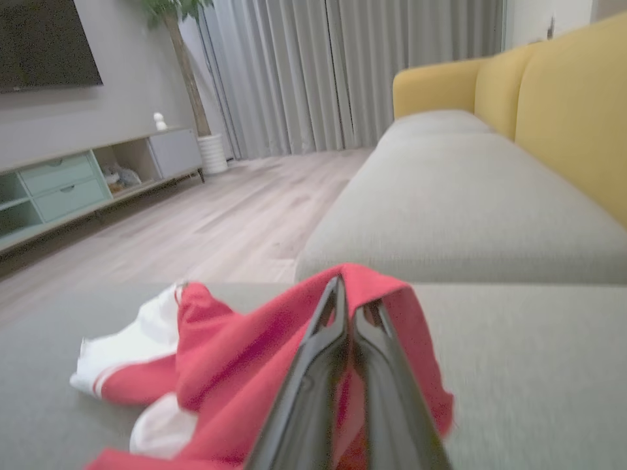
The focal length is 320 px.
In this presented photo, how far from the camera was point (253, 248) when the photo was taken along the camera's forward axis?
1.48 meters

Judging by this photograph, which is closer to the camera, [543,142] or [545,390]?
[545,390]

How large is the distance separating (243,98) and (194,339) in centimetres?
382.5

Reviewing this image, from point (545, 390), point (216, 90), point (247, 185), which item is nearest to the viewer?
point (545, 390)

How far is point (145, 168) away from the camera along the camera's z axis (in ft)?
8.47

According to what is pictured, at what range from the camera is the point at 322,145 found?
3.63 m

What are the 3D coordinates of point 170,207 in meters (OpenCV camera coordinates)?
(-0.998, -0.189, 2.405)

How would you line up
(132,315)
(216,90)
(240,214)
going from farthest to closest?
(216,90) > (240,214) > (132,315)

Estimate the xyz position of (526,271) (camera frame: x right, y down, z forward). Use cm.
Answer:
(30.7, 5.1, 43.2)

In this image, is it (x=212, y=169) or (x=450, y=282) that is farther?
(x=212, y=169)

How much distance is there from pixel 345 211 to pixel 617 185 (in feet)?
1.66

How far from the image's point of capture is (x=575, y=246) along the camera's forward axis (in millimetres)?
427

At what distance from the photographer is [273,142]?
12.409 feet

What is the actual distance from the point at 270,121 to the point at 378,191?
10.576 feet

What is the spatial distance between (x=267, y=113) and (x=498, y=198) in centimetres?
343.3

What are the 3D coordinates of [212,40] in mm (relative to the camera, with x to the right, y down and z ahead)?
(-1012, -1975, 3532)

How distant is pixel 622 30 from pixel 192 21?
12.548 ft

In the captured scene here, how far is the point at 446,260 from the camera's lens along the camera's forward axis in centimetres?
47.4

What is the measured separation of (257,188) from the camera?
2525mm

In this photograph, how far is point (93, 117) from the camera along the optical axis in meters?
2.50

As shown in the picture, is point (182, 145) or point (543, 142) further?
point (182, 145)

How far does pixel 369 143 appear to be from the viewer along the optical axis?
11.382 feet

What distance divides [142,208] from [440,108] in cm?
231.8
